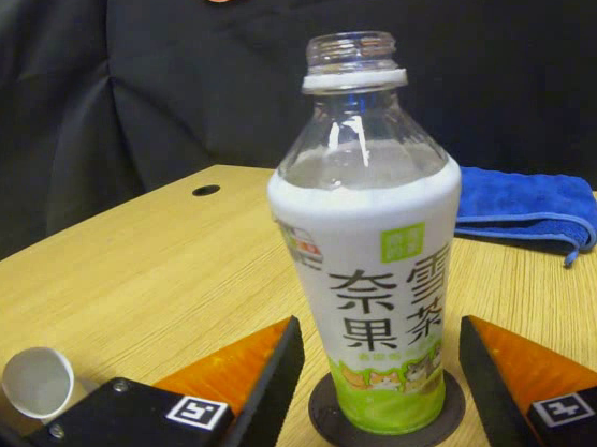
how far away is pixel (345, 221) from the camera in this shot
88 mm
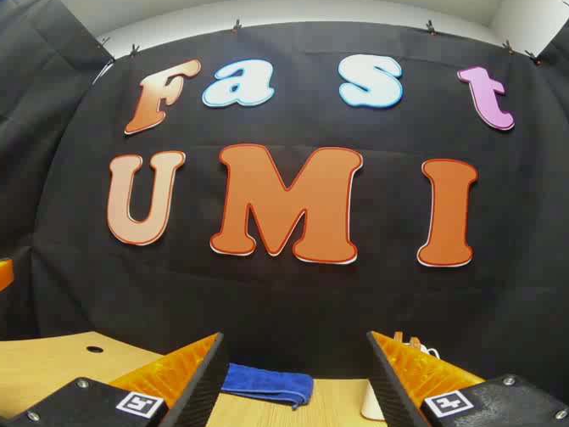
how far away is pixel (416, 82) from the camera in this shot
649 mm
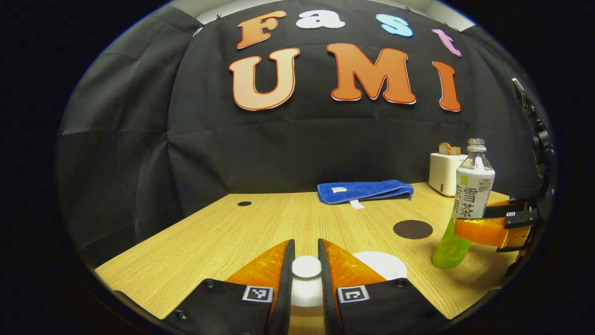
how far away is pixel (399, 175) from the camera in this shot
620 mm
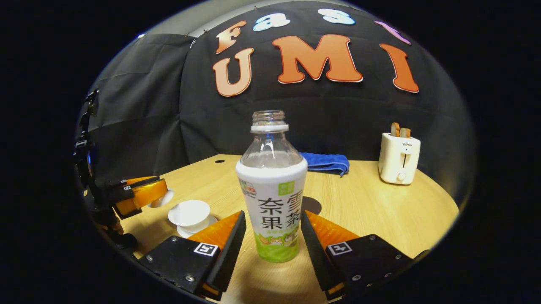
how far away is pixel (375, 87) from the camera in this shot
352 mm
